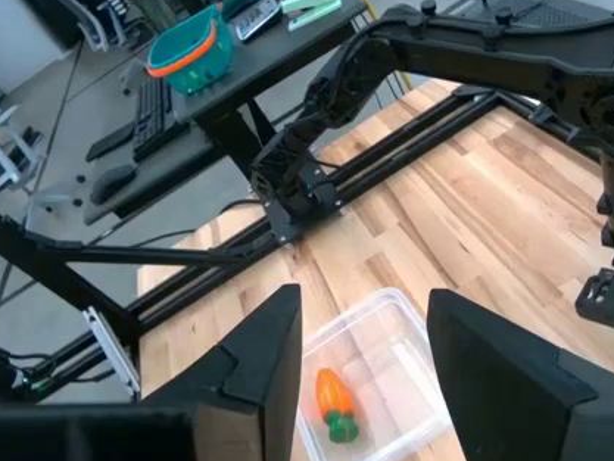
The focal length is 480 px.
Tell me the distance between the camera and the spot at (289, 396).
About 0.083 meters.
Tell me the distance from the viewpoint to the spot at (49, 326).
About 2.653 meters.
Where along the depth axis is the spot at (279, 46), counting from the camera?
About 1.008 meters.
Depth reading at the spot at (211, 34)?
About 0.972 meters.
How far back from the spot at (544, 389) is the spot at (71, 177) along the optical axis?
About 3.561 meters.
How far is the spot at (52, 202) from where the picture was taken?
About 3.600 meters.
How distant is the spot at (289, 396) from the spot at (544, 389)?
About 0.041 meters.
